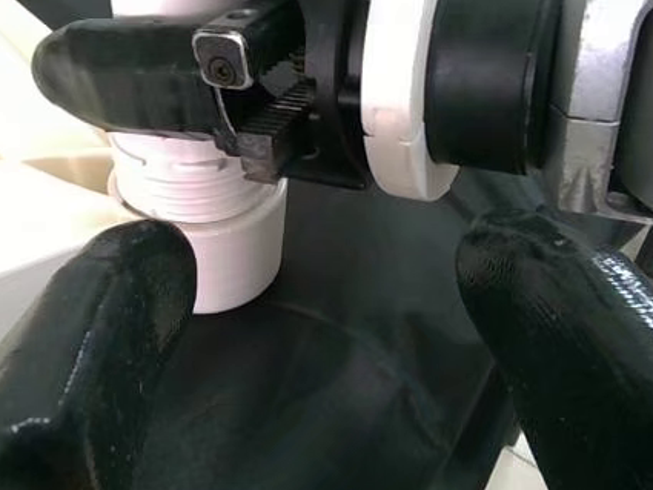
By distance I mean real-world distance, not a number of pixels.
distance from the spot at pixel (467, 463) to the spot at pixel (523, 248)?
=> 0.107 metres
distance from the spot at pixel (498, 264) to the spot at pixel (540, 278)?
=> 0.010 metres
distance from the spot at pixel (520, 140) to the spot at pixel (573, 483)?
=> 0.058 metres
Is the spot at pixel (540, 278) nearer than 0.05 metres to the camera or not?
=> no
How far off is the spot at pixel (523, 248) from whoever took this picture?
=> 0.083 metres
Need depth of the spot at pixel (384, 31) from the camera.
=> 0.107 metres
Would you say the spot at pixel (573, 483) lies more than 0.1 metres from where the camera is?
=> no
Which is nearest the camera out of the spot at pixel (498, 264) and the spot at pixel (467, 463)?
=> the spot at pixel (498, 264)
